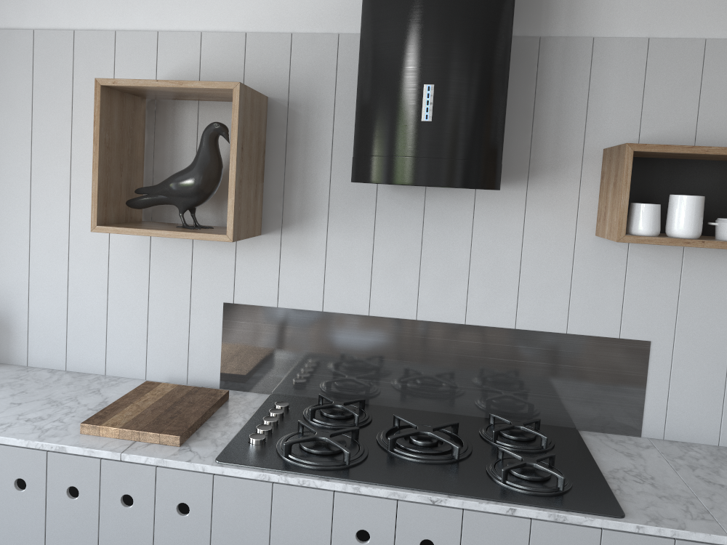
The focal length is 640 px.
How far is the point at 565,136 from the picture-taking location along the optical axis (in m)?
1.96

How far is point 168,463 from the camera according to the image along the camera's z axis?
1625 millimetres

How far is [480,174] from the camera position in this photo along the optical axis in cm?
165

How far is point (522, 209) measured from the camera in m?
2.00

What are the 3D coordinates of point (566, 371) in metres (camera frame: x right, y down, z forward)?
(0.63, 0.30, 2.04)

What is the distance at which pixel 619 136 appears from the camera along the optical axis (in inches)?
76.3

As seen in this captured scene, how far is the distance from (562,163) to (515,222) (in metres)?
0.22

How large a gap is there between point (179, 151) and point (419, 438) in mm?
1195

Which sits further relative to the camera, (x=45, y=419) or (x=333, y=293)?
(x=333, y=293)

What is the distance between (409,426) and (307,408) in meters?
0.32

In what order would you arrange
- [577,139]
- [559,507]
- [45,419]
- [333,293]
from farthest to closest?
[333,293] → [577,139] → [45,419] → [559,507]

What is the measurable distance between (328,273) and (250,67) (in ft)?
2.35

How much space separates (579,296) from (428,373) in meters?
0.52

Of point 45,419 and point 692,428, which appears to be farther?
point 692,428

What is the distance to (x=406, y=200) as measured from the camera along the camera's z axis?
2036mm

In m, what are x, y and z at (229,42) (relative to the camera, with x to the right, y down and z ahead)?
(-0.44, -0.75, 2.04)

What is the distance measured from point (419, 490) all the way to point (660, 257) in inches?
40.0

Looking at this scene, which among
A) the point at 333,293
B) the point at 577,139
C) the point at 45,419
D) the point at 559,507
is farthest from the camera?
the point at 333,293

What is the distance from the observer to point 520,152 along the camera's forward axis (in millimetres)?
1976

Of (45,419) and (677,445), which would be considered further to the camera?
(677,445)

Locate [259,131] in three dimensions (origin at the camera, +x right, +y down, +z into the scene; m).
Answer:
(-0.33, -0.45, 1.99)

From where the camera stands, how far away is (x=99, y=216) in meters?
1.87

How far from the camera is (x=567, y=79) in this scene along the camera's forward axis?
1.93 meters
